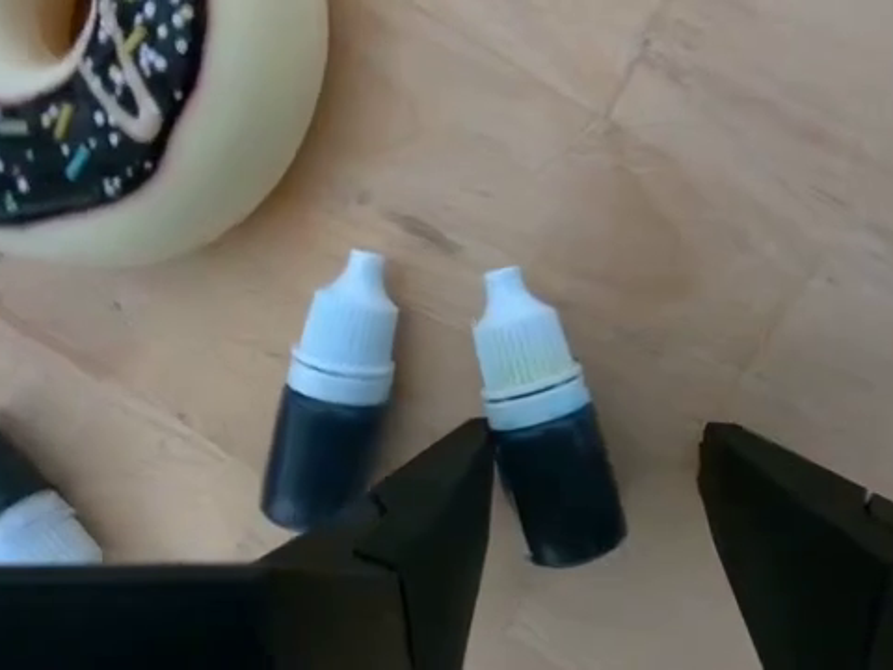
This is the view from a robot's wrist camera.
For the TCP to reach the chocolate doughnut, what translation is needed in the TCP frame? (in m)
Answer: left by 0.080 metres; up by 0.053 metres; back by 0.002 metres
What's the lateral misalignment of the small blue-labelled bottle seen at [341, 363] relative to the jaws? (in m)
Answer: left by 0.044 metres
camera to the small blue-labelled bottle seen at [341, 363] distance pls
(in m)
Answer: ~0.102 metres
